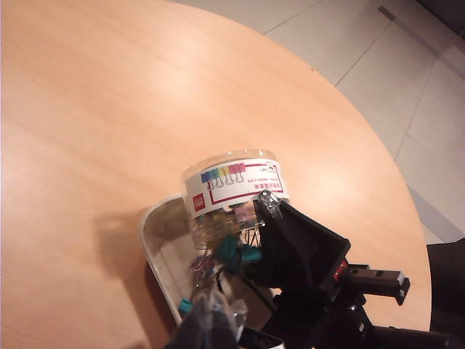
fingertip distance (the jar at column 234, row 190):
18.4 cm
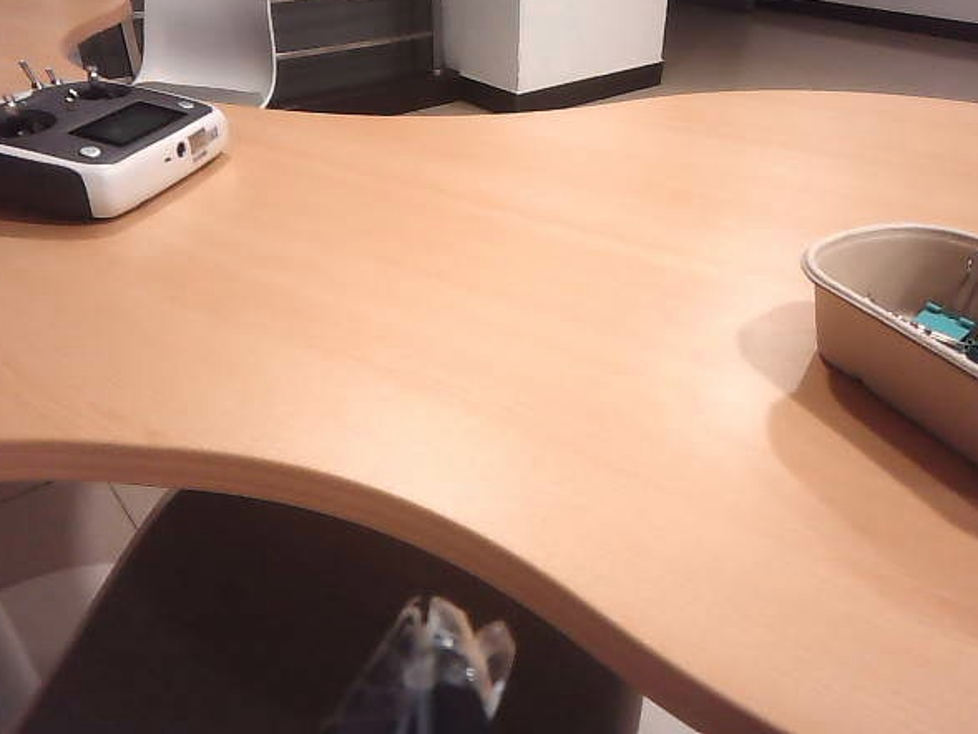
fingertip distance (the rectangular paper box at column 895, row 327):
28.9 cm
